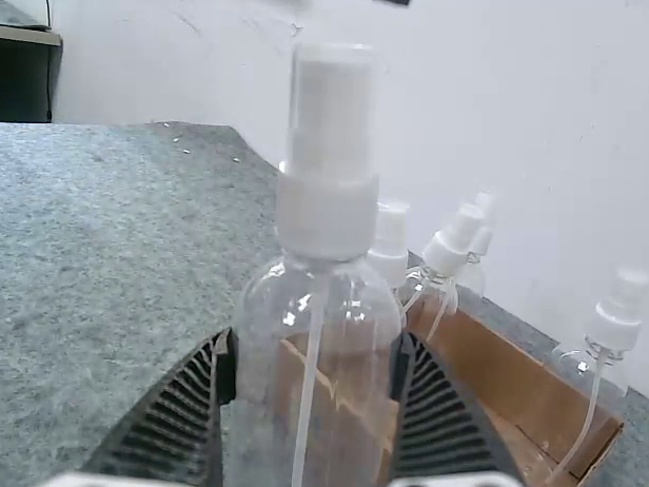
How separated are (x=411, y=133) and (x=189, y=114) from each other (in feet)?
1.456

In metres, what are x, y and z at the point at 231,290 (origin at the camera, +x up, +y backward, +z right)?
(-0.039, -0.394, -0.077)

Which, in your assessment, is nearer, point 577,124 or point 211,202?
point 577,124

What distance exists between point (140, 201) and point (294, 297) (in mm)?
414

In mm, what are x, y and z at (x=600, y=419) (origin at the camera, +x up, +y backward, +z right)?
(-103, -277, 162)

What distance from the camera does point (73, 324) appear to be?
1.024 feet

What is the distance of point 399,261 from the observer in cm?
23.6

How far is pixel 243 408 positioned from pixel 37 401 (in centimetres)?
18.9

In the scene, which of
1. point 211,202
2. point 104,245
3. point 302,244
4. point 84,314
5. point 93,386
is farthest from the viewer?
point 211,202

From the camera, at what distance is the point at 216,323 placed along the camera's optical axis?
1.155ft

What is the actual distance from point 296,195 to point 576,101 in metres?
0.413

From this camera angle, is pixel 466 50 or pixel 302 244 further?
pixel 466 50

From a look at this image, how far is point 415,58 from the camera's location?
524 millimetres

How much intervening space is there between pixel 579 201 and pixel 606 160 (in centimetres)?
4.2

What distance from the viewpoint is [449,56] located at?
0.498 metres

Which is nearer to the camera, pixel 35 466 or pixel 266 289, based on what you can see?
pixel 266 289

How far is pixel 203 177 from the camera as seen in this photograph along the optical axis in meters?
0.589

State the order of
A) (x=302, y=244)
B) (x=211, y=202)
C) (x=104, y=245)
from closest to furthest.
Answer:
1. (x=302, y=244)
2. (x=104, y=245)
3. (x=211, y=202)

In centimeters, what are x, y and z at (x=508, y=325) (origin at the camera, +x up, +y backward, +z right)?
(-8.3, -47.7, 18.6)

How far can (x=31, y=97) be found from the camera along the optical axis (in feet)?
4.075

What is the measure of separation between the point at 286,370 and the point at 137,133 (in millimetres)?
623

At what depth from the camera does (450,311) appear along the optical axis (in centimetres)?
29.6

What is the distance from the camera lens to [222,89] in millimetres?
750
